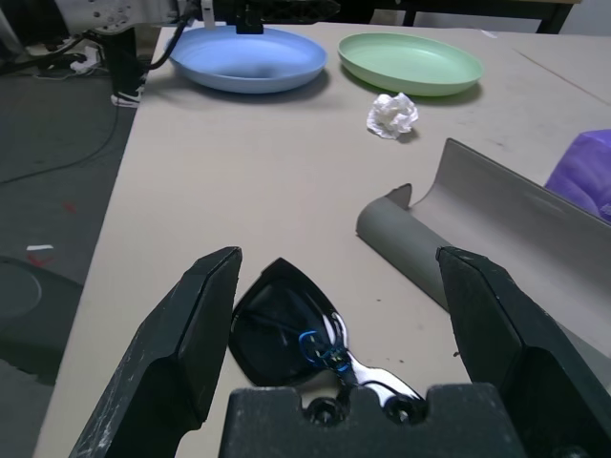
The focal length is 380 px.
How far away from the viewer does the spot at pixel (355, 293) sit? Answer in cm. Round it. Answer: 22 cm.
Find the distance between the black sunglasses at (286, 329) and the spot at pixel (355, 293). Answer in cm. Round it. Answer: 6 cm.
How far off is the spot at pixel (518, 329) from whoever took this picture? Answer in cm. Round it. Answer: 8 cm.
